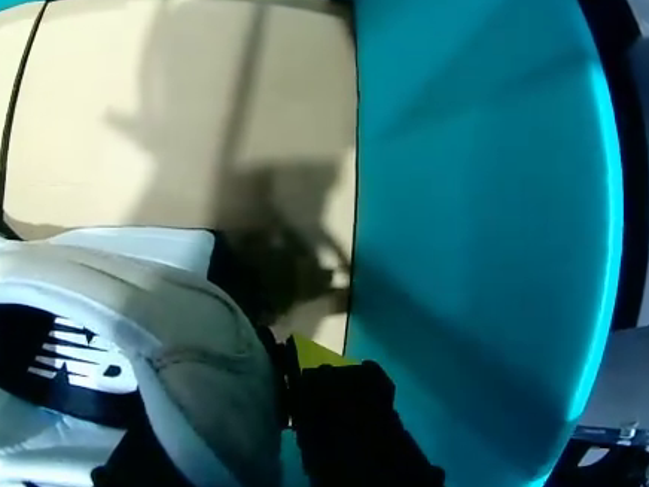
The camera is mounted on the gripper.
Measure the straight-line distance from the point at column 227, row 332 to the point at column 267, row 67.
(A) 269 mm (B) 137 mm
B
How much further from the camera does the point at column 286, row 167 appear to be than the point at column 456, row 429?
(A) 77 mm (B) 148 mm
A
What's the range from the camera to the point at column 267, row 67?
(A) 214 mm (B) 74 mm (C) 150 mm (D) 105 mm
C
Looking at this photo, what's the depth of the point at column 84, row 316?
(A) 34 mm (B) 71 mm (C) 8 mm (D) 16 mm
B
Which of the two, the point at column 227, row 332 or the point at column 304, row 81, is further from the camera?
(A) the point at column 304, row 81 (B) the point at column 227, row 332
A
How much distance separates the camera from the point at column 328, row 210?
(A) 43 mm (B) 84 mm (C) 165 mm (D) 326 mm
C
